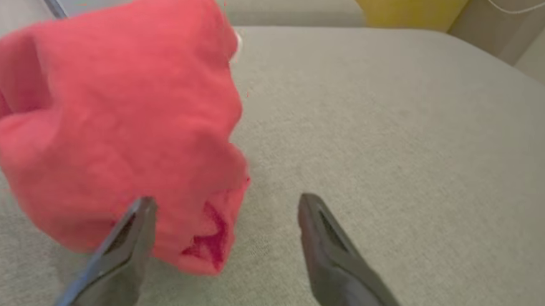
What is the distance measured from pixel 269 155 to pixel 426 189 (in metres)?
0.13

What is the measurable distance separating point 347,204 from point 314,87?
15.3cm

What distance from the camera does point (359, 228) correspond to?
0.801 ft

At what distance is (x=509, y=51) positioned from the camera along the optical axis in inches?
41.91

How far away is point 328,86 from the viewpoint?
383mm

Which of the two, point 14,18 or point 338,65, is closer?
point 338,65

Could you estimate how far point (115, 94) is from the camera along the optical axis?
131mm

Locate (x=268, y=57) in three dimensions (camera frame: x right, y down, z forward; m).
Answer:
(-0.005, -0.105, 0.393)

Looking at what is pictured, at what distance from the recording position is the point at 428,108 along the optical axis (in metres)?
0.42

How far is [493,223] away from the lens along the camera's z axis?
302 millimetres

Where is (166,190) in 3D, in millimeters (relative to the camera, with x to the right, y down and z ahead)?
(-44, 16, 142)

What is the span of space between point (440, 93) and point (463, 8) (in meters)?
0.77

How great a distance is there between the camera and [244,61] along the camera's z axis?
1.205 feet

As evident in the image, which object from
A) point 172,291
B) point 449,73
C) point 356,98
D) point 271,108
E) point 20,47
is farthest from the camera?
point 449,73

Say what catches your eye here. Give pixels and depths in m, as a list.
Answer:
- seat (410,191): 0.294 m

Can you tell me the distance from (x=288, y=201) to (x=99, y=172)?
0.454 ft

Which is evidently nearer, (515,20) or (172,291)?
(172,291)

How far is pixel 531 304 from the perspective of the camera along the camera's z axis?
0.838 feet
